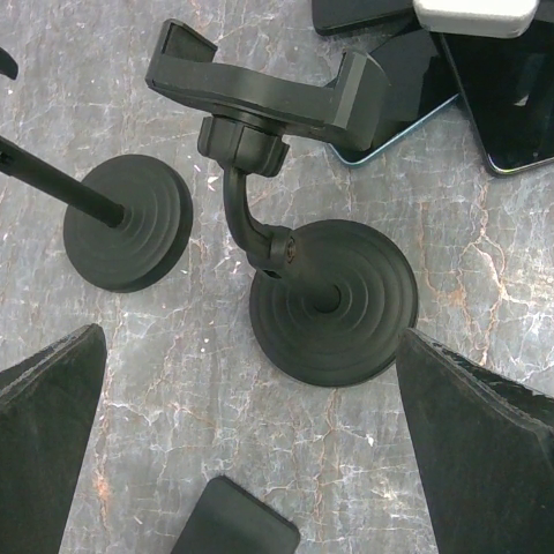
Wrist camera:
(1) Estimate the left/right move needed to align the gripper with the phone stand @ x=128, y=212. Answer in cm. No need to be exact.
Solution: Maybe 10 centimeters to the left.
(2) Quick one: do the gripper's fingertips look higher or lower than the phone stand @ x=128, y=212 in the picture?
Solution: The gripper's fingertips are lower in the picture.
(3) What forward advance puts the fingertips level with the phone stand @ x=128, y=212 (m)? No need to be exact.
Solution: Around 0.21 meters forward.
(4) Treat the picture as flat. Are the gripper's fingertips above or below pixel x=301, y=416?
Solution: In the picture, the gripper's fingertips are above pixel x=301, y=416.
